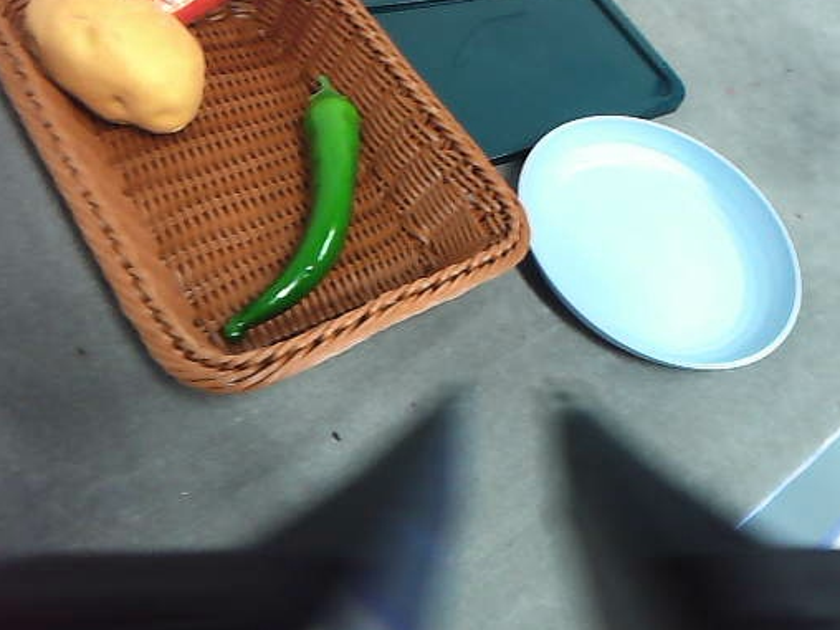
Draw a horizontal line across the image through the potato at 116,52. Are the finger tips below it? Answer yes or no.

yes

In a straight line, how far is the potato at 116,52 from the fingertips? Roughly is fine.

about 13 inches

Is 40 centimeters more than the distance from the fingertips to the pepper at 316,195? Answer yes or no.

yes

